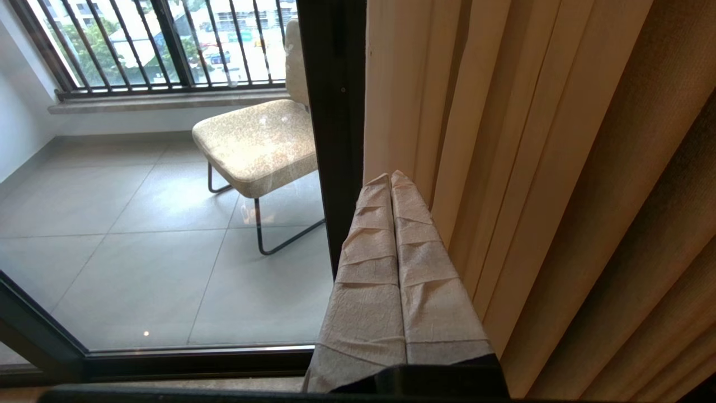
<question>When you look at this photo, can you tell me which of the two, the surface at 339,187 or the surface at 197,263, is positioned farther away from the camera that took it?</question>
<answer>the surface at 197,263</answer>
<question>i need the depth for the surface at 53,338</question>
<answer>105cm</answer>
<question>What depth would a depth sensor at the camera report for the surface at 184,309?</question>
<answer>141cm</answer>
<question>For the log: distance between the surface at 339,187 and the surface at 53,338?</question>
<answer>103cm</answer>
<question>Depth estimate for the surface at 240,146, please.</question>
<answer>151cm</answer>
